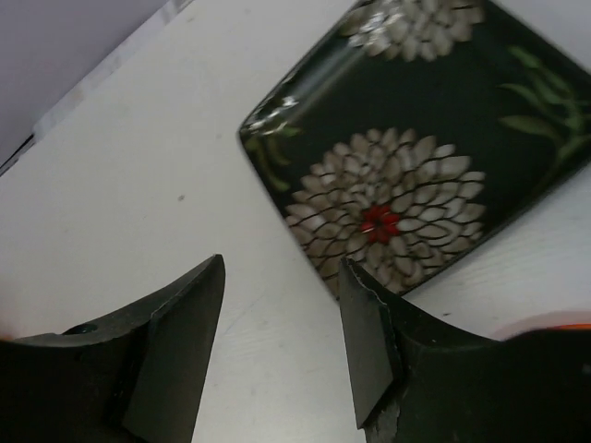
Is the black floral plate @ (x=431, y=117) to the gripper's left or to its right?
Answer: right
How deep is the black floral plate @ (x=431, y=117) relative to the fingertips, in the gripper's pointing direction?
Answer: 13.1 cm
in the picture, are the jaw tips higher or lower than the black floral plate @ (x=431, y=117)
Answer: lower
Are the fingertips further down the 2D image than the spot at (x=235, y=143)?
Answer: yes
